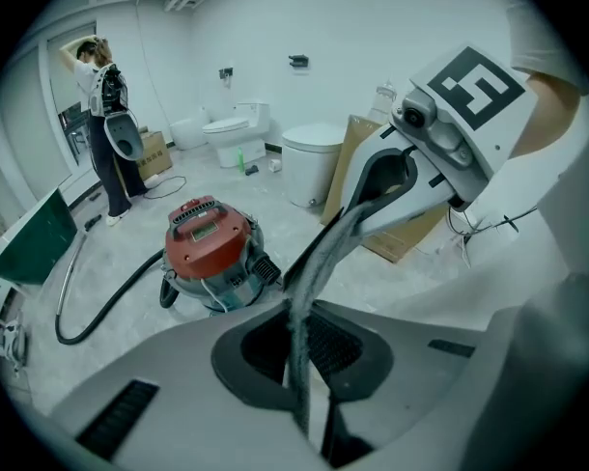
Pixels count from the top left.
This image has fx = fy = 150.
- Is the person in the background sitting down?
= No, the person is standing.
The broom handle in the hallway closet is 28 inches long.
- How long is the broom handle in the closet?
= The broom handle is 28 inches long.
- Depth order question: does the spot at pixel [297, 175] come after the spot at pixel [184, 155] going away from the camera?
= no
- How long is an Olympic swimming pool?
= 50 metres
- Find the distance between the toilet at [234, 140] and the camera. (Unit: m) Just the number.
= 1.21
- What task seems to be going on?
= Probably cleaning a bathroom
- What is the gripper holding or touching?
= It seems to be holding a long, greyish, fuzzy strip.
